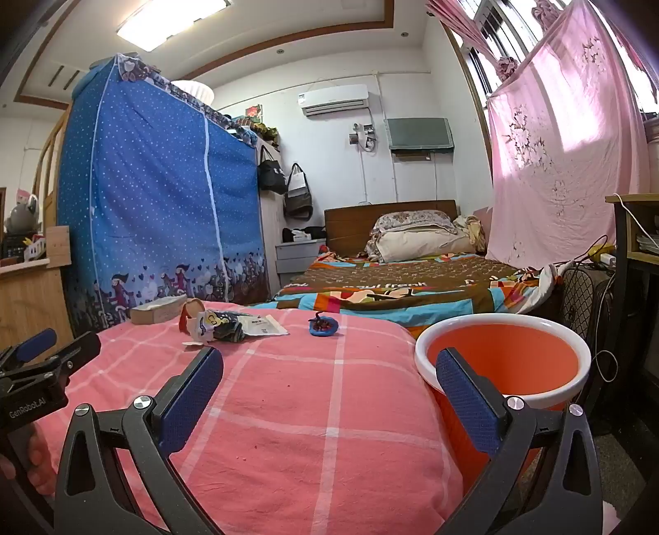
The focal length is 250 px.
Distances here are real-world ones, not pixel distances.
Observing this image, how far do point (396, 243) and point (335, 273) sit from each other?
65.3 centimetres

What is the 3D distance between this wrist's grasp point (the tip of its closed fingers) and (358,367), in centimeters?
15.0

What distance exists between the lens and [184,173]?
1.089 metres

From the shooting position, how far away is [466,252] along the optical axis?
1925 mm

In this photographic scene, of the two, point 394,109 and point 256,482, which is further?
point 394,109

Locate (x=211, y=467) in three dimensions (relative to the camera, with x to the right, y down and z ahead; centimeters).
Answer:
(-8.5, 14.3, 13.3)

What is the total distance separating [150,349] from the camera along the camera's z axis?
30.5cm

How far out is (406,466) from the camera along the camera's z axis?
140mm

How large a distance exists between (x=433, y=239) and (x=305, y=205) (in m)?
1.396

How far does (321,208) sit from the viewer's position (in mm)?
2752

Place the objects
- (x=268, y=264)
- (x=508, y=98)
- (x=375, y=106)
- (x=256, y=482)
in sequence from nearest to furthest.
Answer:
(x=256, y=482)
(x=508, y=98)
(x=268, y=264)
(x=375, y=106)

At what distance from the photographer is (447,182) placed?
7.988ft

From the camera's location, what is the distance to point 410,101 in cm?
235.2

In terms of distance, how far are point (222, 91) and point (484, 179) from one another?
356.1 centimetres

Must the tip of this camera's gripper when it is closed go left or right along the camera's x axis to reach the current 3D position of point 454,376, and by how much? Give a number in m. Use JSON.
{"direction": "right", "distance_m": 0.051}

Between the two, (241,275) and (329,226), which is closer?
(241,275)

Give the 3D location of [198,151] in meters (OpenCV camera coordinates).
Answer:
(-0.736, -0.711, 1.203)

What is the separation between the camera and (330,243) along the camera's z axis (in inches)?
103.62

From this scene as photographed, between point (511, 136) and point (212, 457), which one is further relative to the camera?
point (511, 136)

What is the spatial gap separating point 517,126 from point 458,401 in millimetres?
1785

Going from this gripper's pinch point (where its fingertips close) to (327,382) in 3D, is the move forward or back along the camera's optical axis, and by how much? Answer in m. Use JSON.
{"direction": "forward", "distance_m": 0.108}

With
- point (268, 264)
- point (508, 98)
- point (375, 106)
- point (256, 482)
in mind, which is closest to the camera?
point (256, 482)

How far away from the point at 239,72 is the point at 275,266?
112.01 inches

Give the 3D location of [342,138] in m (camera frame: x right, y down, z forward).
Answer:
(0.180, -1.547, 2.579)

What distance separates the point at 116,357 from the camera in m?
0.272

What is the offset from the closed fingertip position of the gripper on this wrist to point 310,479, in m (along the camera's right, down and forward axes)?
(-0.012, 0.104, 0.003)

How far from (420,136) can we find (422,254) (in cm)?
140.7
